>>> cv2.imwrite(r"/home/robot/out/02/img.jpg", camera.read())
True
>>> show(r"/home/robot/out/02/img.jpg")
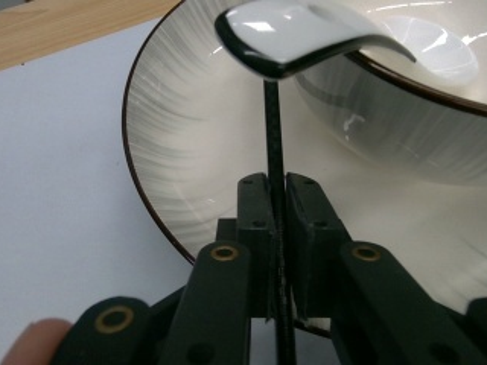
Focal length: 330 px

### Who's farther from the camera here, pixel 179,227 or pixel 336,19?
pixel 179,227

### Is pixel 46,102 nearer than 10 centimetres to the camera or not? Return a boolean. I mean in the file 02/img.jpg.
false

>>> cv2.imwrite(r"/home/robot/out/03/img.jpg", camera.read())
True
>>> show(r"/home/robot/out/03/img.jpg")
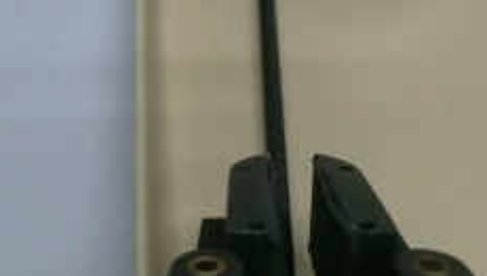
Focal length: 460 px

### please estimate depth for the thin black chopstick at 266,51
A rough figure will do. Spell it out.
sixteen centimetres

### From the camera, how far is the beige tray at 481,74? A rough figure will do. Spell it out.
seventeen centimetres

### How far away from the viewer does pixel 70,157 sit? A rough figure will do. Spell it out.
thirteen centimetres

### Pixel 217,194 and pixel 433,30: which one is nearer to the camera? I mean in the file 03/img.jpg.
pixel 217,194

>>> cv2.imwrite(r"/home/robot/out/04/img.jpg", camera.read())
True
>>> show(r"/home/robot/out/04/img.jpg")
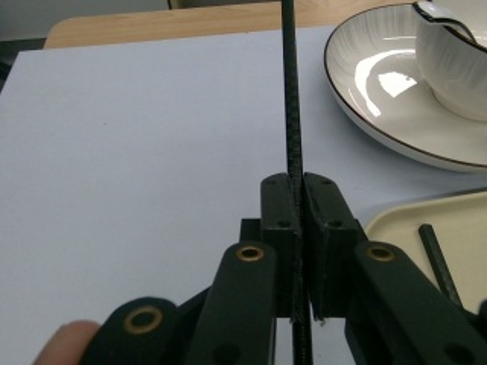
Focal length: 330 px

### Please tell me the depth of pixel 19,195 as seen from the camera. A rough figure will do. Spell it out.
twenty-one centimetres

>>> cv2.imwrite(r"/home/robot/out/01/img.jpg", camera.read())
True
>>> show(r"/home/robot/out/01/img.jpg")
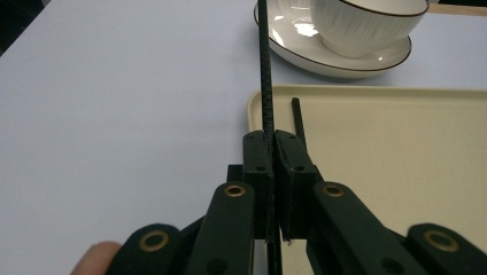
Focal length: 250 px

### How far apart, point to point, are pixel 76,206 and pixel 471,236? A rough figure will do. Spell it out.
twenty-six centimetres

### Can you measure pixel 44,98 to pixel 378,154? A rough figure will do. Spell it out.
twenty-nine centimetres

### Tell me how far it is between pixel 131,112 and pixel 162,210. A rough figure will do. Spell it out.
nine centimetres

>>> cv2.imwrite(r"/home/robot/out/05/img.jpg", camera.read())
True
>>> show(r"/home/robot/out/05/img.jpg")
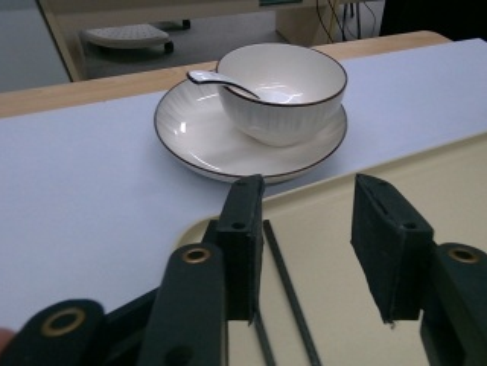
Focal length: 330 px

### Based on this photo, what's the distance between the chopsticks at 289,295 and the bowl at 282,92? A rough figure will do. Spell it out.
twenty centimetres

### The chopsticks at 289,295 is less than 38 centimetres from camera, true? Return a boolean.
true

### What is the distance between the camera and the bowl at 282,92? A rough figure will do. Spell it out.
thirty-three centimetres

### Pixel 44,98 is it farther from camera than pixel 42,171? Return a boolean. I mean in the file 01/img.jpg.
true

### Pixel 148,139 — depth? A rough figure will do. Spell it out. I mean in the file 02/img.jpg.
twelve centimetres

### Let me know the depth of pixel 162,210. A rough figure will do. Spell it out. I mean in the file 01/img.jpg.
sixteen centimetres

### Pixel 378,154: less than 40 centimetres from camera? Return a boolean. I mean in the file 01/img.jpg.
true

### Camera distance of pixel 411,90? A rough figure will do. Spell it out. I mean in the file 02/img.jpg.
seven centimetres

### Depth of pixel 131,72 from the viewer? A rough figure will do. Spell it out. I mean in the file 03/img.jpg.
fifteen centimetres

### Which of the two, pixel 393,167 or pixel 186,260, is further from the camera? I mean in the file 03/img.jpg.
pixel 393,167

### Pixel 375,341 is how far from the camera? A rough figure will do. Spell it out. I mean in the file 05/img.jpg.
nineteen centimetres

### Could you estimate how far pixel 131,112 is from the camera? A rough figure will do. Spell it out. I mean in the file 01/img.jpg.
twenty-one centimetres

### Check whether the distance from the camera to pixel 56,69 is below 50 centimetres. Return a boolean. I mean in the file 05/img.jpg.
false

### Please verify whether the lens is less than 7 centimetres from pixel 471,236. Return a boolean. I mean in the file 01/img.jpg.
false

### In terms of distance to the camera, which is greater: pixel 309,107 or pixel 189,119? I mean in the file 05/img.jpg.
pixel 189,119

